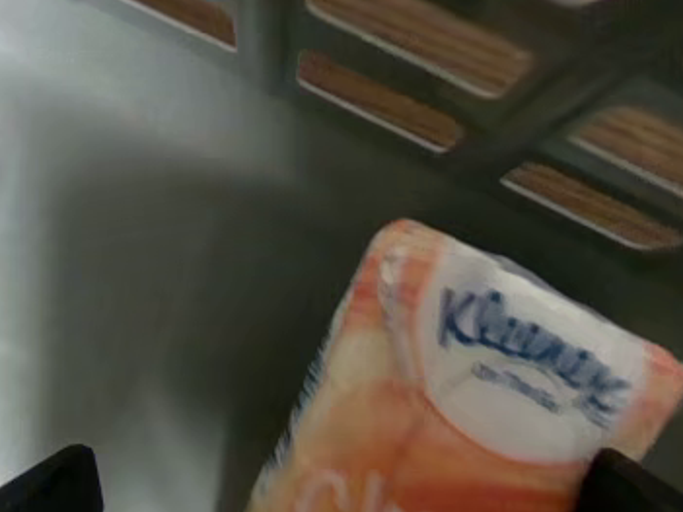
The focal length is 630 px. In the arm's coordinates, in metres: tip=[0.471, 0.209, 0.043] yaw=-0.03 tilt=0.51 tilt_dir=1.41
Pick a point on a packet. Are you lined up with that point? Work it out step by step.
Packet: pixel (479, 382)
Going straight down, the gripper lands at: (329, 484)
Gap right in the picture ≈ 0.019 m
Gap up in the picture ≈ 0.018 m
Picture right, in the arm's axes = (cos(yaw), sin(yaw)) = (cos(-0.03), sin(-0.03)) = (1.000, -0.030)
Picture up, in the arm's axes = (-sin(yaw), cos(yaw)) = (0.030, 1.000)
Move = gap right × picture right + gap up × picture up = 0.019 × (1.000, -0.030) + 0.018 × (0.030, 1.000) = (0.020, 0.017) m
New position = tip + move = (0.471, 0.209) + (0.020, 0.017) = (0.491, 0.226) m
Distance to move = √(0.020² + 0.017²) = 0.026 m
Lined up (within 0.02 m)? 0.026 ≥ 0.02, so no
